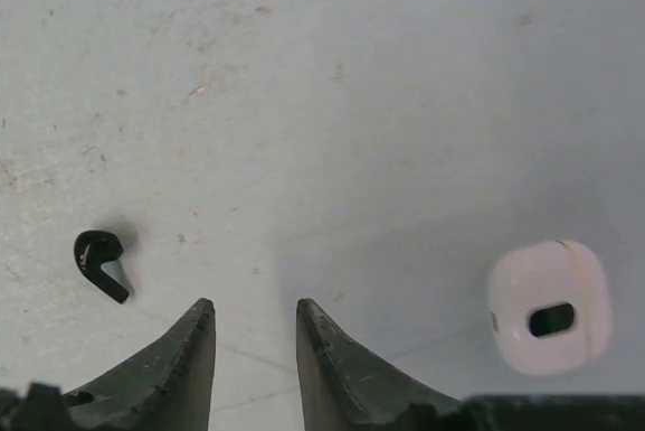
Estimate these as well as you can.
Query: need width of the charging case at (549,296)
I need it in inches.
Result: about 1.8 inches
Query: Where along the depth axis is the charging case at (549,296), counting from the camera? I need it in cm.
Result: about 18.3 centimeters
